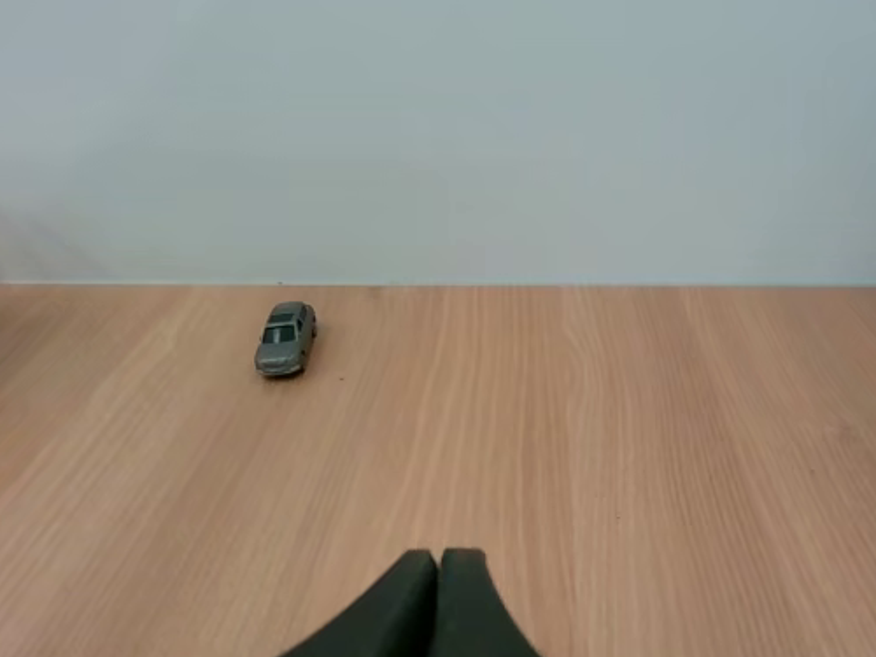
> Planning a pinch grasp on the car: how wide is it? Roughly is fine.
0.03m
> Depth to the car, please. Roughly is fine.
0.40m
